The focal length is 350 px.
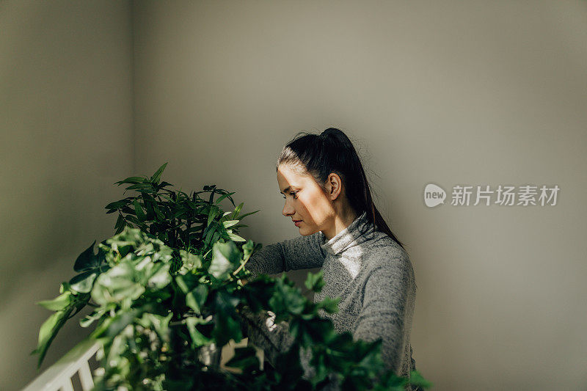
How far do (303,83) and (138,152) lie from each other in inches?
30.7

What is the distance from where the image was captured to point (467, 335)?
1.60 m

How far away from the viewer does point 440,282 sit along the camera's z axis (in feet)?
5.12

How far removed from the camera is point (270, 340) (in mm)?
858

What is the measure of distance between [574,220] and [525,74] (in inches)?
26.6

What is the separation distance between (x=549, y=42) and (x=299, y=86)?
1.03 m

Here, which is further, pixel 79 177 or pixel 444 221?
pixel 444 221

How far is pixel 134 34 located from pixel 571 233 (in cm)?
207

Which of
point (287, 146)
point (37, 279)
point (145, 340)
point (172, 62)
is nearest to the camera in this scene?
point (145, 340)

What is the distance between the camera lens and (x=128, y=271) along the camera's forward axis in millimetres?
625

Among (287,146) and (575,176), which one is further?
(575,176)

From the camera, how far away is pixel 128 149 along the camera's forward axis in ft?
4.77

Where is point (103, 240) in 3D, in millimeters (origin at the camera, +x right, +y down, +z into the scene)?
(-685, 164, 1243)

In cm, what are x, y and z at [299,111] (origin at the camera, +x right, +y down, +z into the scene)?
(3, -36, 149)

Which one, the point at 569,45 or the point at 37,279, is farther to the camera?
the point at 569,45

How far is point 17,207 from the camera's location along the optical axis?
88cm

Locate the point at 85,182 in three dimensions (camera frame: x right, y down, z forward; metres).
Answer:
(-0.69, -0.04, 1.15)

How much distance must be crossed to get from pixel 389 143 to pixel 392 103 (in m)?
0.17

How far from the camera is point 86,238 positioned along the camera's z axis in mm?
1176

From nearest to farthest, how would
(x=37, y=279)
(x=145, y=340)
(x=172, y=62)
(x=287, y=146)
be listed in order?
(x=145, y=340)
(x=37, y=279)
(x=287, y=146)
(x=172, y=62)

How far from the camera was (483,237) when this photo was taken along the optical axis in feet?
5.01

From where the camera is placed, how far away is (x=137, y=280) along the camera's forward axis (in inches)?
24.9

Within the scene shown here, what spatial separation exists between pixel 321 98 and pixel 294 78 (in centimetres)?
14
